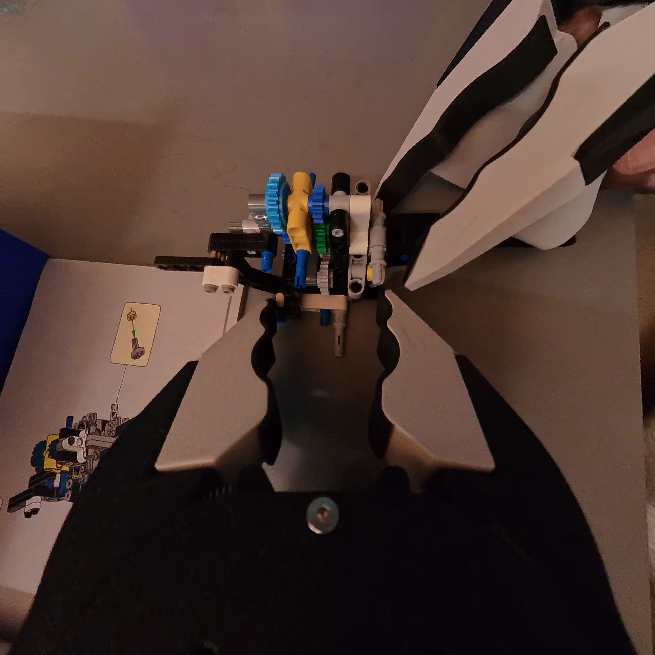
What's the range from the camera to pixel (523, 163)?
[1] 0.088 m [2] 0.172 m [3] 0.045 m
[1]
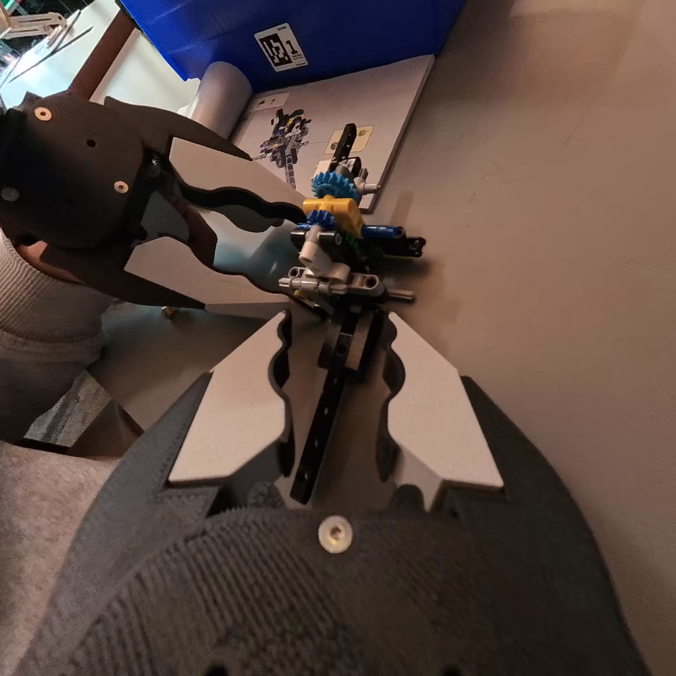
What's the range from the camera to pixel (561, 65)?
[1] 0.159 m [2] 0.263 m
[1]
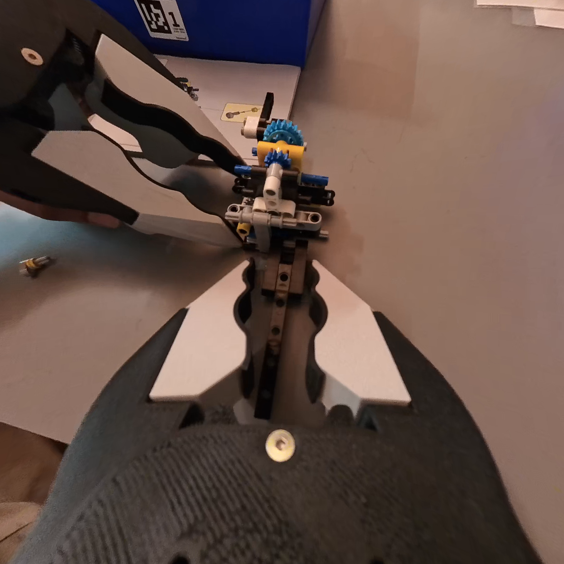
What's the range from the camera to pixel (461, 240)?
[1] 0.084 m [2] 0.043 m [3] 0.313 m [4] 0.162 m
[4]
